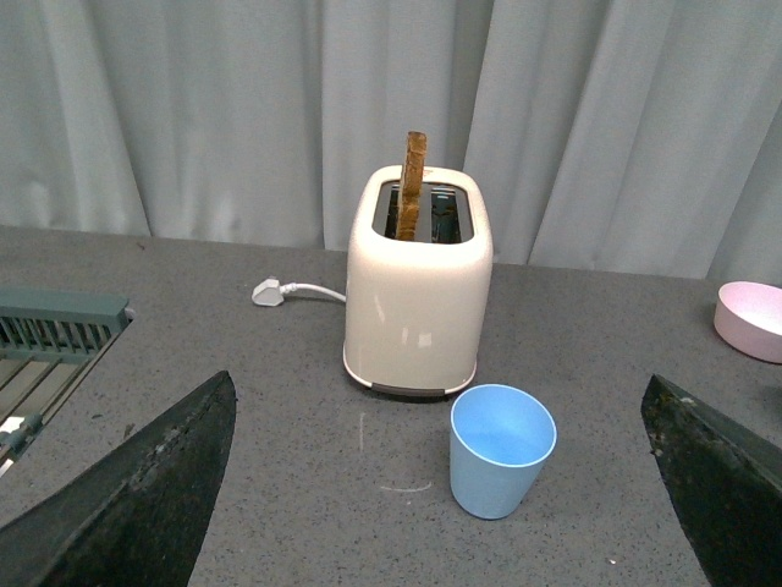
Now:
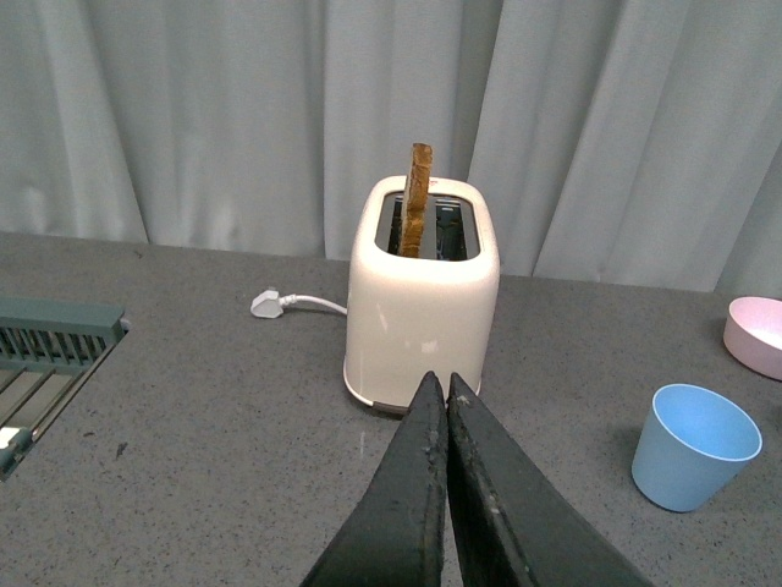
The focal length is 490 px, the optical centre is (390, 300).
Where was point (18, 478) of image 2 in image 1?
[30, 457]
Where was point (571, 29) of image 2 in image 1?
[562, 22]
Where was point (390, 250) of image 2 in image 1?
[387, 235]
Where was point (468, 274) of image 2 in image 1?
[462, 257]
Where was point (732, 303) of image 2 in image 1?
[722, 289]
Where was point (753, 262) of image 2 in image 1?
[743, 249]
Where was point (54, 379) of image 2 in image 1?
[60, 368]
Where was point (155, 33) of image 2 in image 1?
[156, 29]
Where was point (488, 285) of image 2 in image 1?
[481, 267]
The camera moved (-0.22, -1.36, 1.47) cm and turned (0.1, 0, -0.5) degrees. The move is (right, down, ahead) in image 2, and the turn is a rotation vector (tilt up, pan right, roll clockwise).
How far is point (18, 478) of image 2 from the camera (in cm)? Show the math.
Match in image 1: (30, 457)
Lens distortion: small
Without the rotation = (30, 457) rotated by (-0.1, 0, 0.5) degrees = (28, 455)
Disparity in y = 455 - 478 = -23 px
Pixels from centre = 455 - 300 = 155 px
Depth = (focal length × move down - pixels from centre × move ahead) / disparity = (490 × (-1.36) - 155 × 1.47) / (-23) = (-666.4 - 227.85) / (-23) = -894.25 / (-23) = 38.9 cm
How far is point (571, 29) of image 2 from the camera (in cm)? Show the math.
Match in image 1: (562, 22)
Lens distortion: small
Without the rotation = (562, 22) rotated by (-0.1, 0, 0.5) degrees = (564, 25)
Disparity in x = 564 - 571 = -7 px, too small to triangulate
Depth by eye ≈ 53.4 cm
